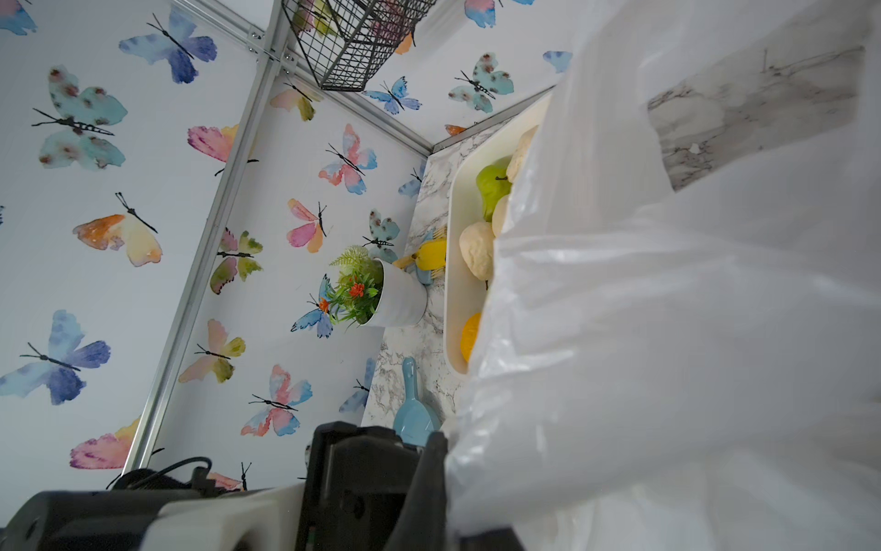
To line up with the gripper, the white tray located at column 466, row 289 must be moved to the left in this image.
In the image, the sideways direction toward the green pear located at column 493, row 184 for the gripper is right.
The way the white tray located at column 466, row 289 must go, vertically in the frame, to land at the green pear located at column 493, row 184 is up.
